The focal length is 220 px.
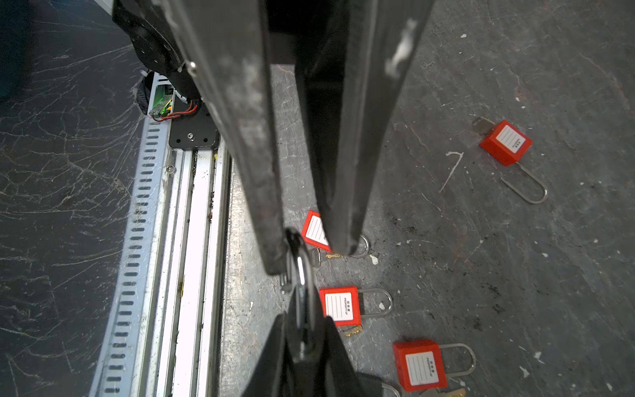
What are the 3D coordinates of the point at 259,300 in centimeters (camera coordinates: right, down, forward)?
(-5.5, 11.9, 27.9)

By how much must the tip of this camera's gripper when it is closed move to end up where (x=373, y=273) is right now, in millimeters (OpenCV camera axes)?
(90, 39, 189)

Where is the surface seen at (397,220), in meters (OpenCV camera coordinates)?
(0.125, 0.027, 0.299)

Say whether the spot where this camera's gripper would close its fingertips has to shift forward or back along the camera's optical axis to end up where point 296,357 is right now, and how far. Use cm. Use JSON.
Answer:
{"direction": "back", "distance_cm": 2.9}

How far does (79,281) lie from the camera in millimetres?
287

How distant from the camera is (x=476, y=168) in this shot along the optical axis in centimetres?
31.4

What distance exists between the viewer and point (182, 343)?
0.271 m

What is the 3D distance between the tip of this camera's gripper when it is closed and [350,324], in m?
0.187

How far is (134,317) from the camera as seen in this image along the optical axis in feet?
0.904

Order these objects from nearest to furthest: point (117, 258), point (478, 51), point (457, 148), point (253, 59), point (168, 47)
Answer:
point (253, 59), point (168, 47), point (117, 258), point (457, 148), point (478, 51)

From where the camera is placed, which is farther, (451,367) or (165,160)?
(165,160)

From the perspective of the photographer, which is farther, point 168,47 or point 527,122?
point 527,122

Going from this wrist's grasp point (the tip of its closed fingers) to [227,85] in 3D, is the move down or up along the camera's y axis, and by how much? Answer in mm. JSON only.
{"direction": "up", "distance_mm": 71}

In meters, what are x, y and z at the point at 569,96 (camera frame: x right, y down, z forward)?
(0.401, -0.144, 0.337)

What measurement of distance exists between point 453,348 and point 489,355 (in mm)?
40

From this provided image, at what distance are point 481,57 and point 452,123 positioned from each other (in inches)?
5.08

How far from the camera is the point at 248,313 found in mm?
276

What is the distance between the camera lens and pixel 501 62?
1.168 ft

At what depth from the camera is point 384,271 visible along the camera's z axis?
284 mm

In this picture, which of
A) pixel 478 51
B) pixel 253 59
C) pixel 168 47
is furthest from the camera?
pixel 478 51

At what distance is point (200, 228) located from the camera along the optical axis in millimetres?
304

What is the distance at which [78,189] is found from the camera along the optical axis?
1.043 ft

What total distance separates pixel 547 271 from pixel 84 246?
0.599m

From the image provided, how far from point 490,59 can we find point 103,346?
0.666 m

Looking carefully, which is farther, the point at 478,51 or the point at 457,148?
the point at 478,51

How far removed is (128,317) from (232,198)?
0.607 feet

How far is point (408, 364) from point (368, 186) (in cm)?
26.9
